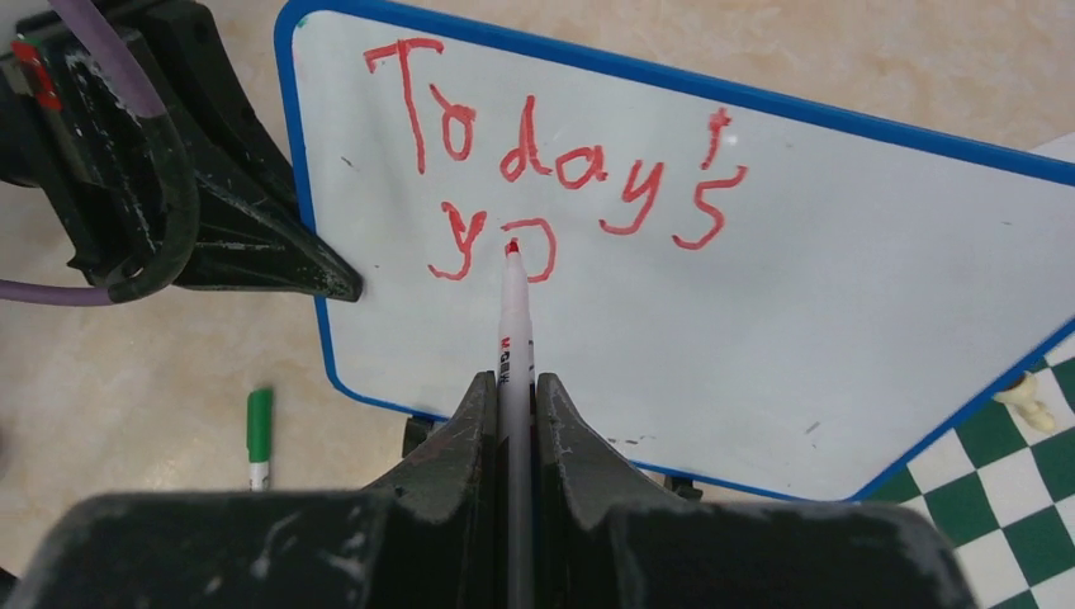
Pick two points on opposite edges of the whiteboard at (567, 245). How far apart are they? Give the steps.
True size ~ 29.7 cm
Edge pixels: (300, 184), (1040, 355)
Size in pixels = sqrt((1040 - 300)**2 + (355 - 184)**2) = 760 px
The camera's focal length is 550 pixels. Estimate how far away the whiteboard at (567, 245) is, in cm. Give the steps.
Distance from the camera = focal length * true size / size in pixels = 550 * 29.7 / 760 = 21.5 cm
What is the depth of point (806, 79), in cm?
36.0
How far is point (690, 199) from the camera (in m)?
0.191
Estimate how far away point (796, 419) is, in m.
0.259
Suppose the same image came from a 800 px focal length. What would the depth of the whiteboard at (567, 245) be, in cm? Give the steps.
Distance from the camera = focal length * true size / size in pixels = 800 * 29.7 / 760 = 31.3 cm
